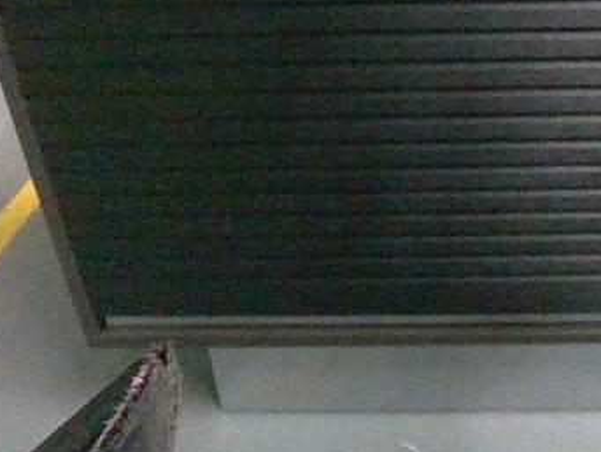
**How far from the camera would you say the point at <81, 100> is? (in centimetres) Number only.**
59.8

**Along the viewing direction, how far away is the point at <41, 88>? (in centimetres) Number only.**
59.9

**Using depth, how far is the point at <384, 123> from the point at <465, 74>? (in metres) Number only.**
0.076

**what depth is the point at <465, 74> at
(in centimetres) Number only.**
52.8

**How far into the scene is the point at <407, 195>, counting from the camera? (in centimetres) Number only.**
59.5

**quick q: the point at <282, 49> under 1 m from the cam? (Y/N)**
Y

